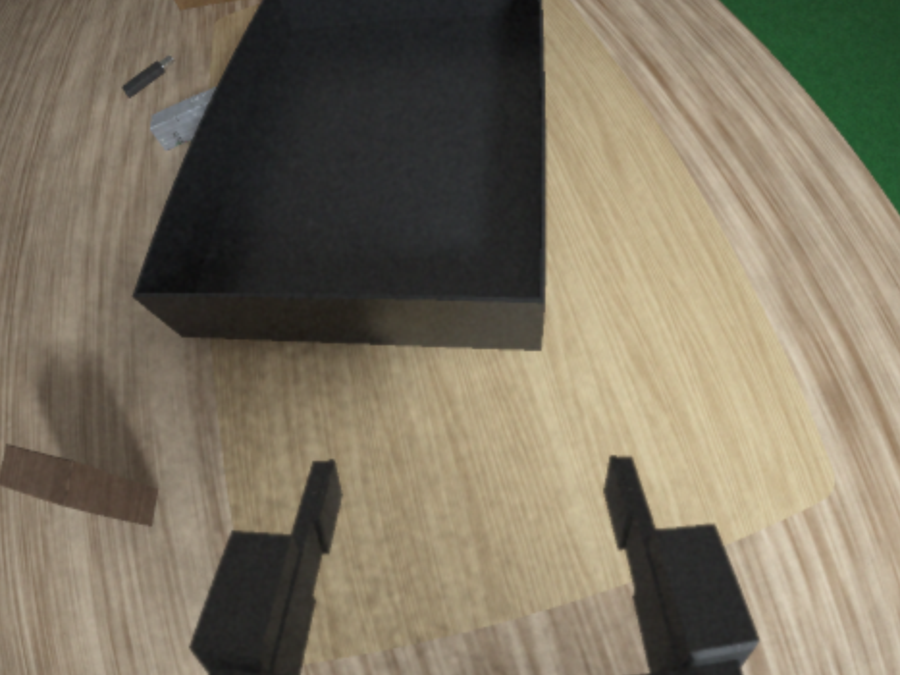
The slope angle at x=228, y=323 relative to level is 90°.
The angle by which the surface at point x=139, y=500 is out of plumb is 0°.
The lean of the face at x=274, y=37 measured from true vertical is 0°.
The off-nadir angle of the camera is 24°.
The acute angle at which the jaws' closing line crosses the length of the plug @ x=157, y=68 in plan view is 40°.
